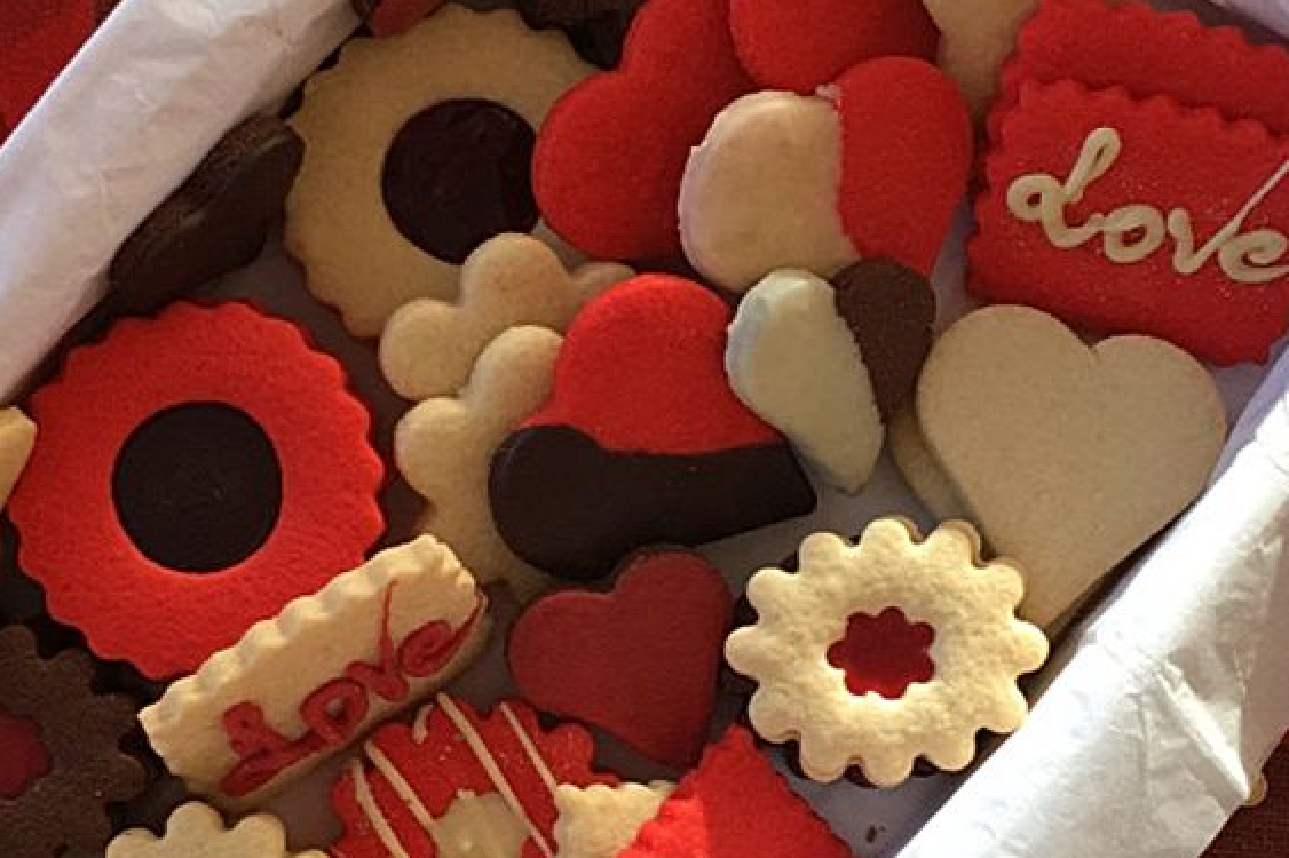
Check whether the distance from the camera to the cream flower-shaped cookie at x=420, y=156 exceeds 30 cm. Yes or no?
yes
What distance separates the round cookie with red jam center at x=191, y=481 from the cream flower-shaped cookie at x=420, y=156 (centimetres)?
Straight line: 6 cm.
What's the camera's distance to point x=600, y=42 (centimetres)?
Around 55 cm.
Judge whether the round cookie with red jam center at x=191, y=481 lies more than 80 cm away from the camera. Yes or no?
no
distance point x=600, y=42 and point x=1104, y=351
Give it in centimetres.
My estimate is 9 cm.
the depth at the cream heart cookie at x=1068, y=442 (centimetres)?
The cream heart cookie at x=1068, y=442 sits about 53 cm away.
